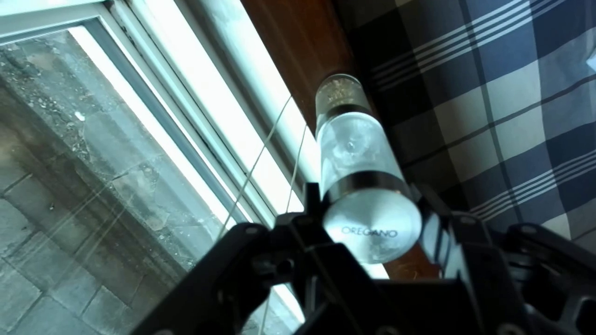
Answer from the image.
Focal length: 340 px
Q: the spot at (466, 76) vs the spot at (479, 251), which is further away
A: That would be the spot at (466, 76).
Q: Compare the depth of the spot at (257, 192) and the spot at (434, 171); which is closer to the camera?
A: The spot at (257, 192).
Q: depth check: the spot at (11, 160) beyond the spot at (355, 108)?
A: yes
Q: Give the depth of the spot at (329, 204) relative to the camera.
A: Looks like 14.2 cm.
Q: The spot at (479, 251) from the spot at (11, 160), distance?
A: Straight line: 176.9 cm.
